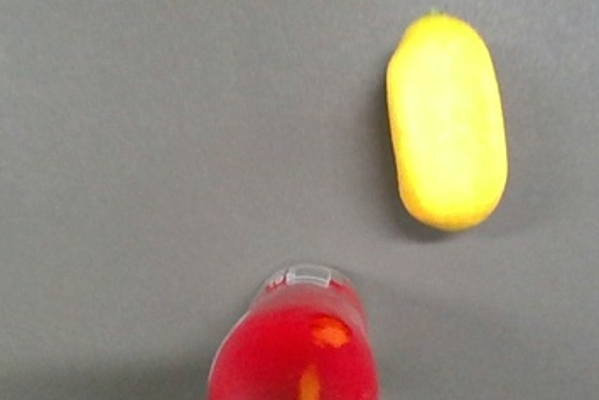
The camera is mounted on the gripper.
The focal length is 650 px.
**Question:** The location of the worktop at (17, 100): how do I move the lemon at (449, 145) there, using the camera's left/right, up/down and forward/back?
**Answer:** 19.0 cm to the left, then 2.8 cm up, then 4.1 cm forward.

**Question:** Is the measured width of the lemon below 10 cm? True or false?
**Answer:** True.

